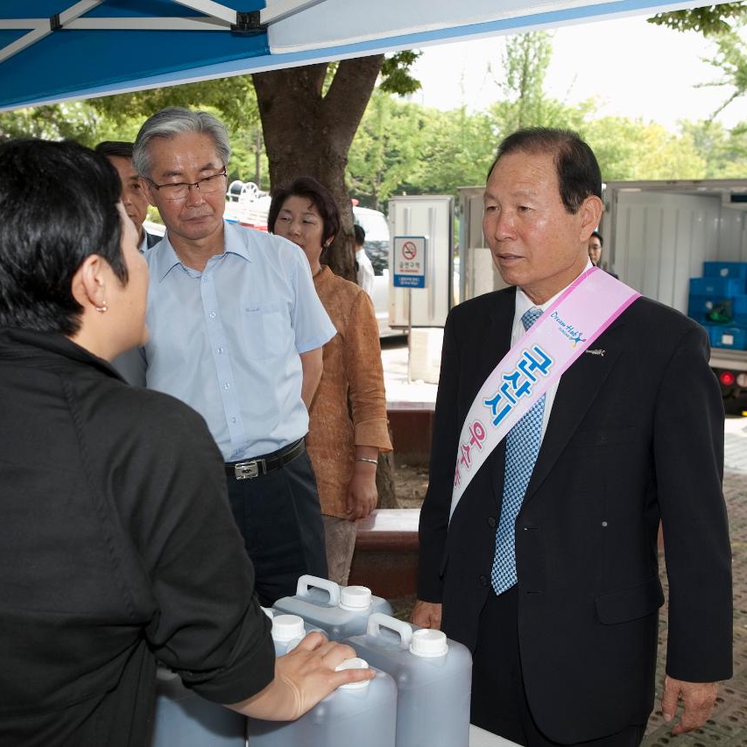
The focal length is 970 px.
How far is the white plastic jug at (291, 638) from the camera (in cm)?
174.9
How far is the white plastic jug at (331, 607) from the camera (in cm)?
195.0
